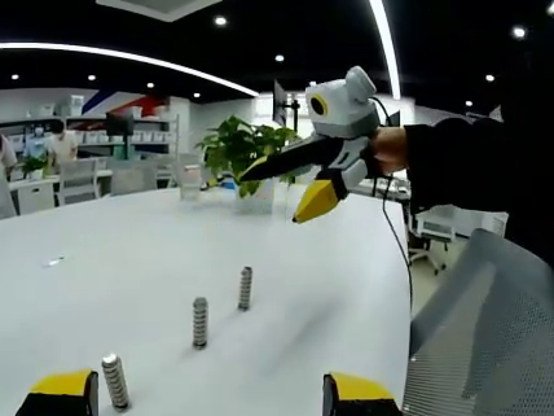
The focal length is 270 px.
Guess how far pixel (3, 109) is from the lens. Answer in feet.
Roughly 10 feet from the viewpoint.
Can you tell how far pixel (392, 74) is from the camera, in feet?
Maybe 12 feet.
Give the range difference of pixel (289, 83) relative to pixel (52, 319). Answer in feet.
Around 18 feet, I think.
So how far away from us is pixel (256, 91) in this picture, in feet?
Roughly 20 feet from the viewpoint.
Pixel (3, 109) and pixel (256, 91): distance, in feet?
I get 19 feet.
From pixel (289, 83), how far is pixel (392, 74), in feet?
I get 9 feet.
